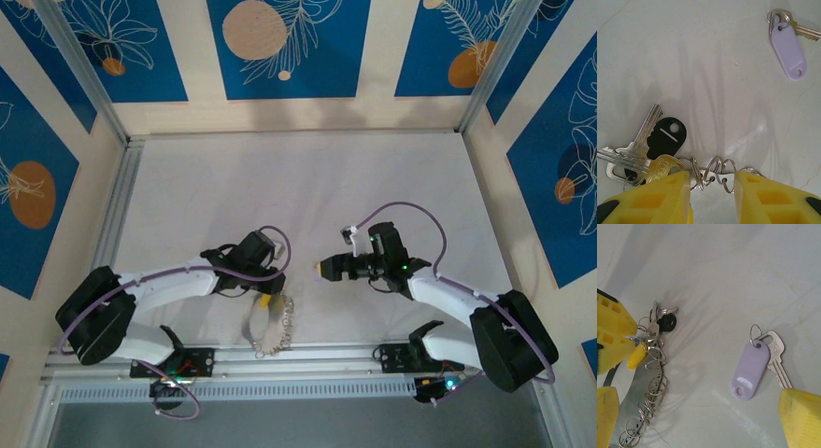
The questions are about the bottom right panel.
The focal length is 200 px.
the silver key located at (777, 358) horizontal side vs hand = right
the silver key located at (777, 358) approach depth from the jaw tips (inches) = 2.0
